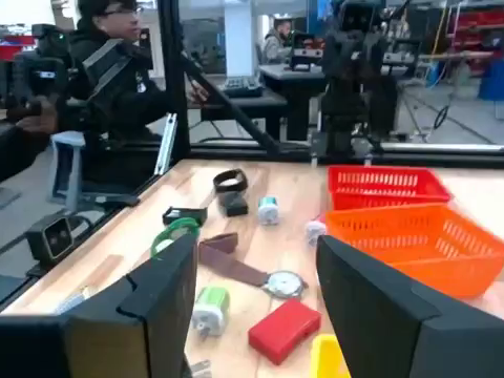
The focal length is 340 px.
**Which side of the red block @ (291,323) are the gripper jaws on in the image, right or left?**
Left

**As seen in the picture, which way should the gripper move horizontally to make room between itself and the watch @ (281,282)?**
Left

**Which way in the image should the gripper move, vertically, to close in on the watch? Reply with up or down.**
Down

